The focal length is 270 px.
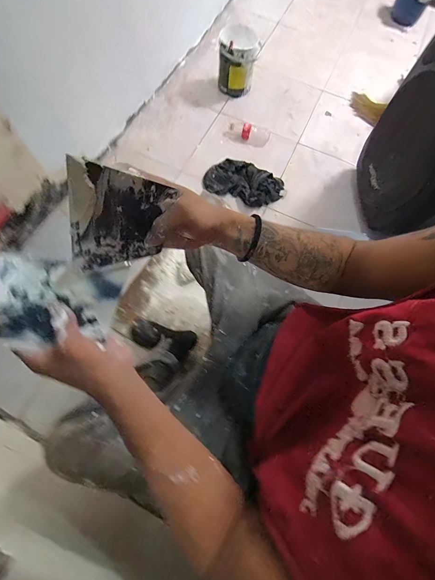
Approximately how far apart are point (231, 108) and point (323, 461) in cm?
155.4

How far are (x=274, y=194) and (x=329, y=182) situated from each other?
0.899ft

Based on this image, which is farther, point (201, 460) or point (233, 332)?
point (233, 332)

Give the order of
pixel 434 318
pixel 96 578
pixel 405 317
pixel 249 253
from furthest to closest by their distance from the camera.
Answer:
pixel 96 578 > pixel 249 253 > pixel 405 317 > pixel 434 318

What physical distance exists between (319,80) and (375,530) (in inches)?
71.51

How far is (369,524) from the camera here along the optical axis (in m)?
0.170

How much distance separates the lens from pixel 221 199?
1.110 metres

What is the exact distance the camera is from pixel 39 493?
1.897 feet

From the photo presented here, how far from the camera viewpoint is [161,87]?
1.326 metres

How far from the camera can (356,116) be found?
130.6cm

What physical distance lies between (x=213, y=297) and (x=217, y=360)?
0.129 meters

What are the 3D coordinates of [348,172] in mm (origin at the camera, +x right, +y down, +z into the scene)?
(564, -503, 1166)

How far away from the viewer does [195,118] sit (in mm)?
1286

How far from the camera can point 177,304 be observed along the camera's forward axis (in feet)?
3.108

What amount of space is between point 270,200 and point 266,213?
0.052 meters

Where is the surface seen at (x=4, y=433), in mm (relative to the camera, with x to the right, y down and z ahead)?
(-571, 387, 723)

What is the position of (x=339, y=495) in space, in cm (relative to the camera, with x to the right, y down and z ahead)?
(9.1, 15.4, 19.9)

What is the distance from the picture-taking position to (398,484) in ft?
0.577

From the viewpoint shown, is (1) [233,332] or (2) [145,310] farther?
(2) [145,310]

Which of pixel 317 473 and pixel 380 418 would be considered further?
pixel 317 473

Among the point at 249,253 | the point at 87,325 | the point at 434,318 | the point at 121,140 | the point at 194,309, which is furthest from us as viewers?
the point at 121,140

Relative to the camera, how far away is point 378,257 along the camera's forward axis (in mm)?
334

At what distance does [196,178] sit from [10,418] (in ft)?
3.520
